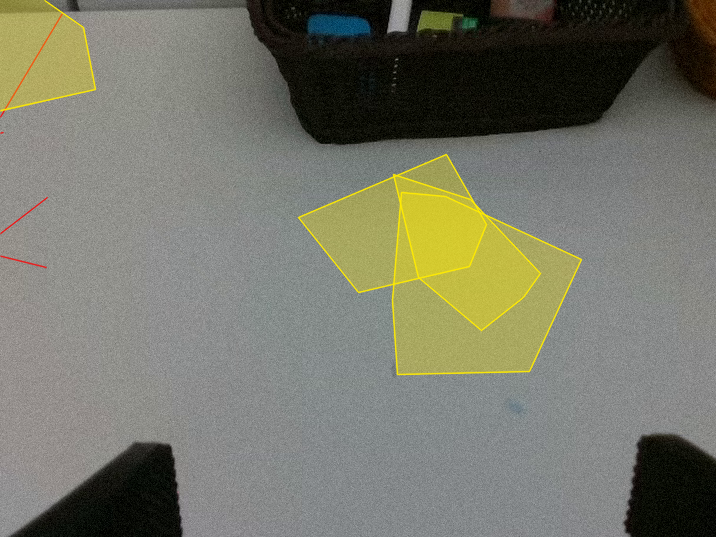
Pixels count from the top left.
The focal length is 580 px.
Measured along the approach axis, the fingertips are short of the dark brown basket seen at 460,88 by 39.6 cm.
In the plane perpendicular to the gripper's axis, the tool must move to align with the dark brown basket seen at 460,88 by 6.9 cm to the right and 3.8 cm up.
